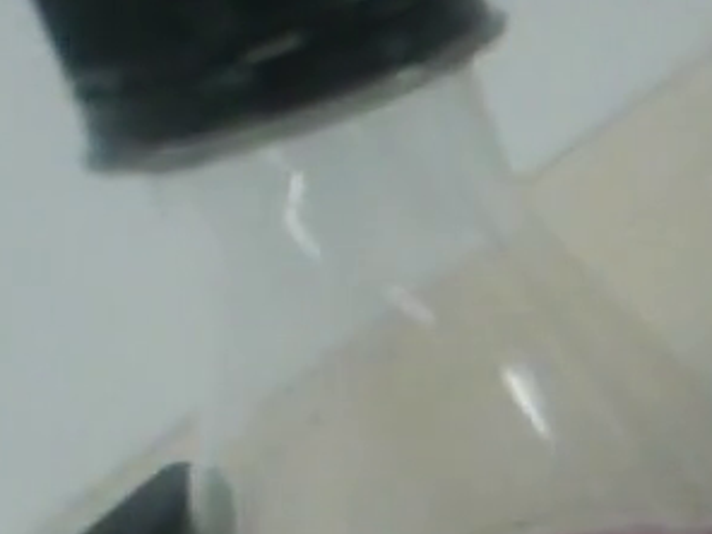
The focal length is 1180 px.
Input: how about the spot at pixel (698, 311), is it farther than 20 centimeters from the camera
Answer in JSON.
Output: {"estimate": true}
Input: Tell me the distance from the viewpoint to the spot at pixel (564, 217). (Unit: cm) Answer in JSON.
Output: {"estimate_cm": 57.0}
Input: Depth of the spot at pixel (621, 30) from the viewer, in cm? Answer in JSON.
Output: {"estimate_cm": 52.9}
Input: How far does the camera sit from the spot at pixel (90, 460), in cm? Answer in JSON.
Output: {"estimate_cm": 71.9}
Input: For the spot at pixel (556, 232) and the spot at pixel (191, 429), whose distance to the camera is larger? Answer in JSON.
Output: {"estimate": "spot at pixel (191, 429)"}
